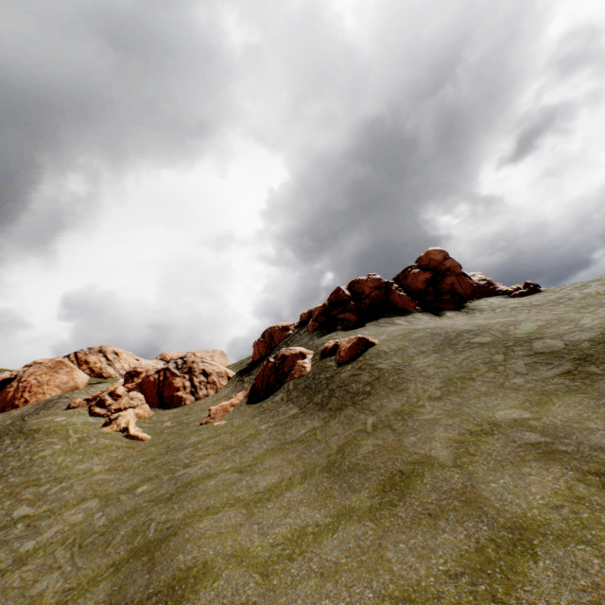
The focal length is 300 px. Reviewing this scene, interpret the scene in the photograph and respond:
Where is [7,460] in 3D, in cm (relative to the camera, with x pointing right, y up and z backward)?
(-1845, -989, -1889)

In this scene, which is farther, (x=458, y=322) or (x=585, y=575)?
(x=458, y=322)

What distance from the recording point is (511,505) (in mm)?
7215

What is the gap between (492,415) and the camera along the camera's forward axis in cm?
1107

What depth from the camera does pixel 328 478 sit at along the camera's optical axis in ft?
34.8

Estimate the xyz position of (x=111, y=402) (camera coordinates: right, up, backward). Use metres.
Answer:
(-17.23, -8.98, -27.23)

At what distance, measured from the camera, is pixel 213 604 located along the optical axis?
649 centimetres

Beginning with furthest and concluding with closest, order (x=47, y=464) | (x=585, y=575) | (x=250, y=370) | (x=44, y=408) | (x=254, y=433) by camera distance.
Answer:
(x=250, y=370) > (x=44, y=408) > (x=47, y=464) > (x=254, y=433) > (x=585, y=575)

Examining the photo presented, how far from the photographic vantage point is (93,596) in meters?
8.38

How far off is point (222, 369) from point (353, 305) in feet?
61.4

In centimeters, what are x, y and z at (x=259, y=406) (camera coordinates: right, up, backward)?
(-310, -753, -2181)

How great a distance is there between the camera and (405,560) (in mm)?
6555

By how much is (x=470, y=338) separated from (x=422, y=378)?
200 inches

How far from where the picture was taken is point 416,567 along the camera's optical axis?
6297 millimetres

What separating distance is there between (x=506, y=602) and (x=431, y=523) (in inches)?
84.9

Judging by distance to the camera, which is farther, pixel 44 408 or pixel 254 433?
pixel 44 408

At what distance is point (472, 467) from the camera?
8.77 meters

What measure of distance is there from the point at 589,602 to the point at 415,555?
2.84 metres

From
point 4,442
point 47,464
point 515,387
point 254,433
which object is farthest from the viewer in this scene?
point 4,442

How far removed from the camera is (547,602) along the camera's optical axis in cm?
512

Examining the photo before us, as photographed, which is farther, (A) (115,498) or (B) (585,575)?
(A) (115,498)

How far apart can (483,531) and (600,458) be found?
163 inches

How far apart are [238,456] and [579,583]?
1274 centimetres
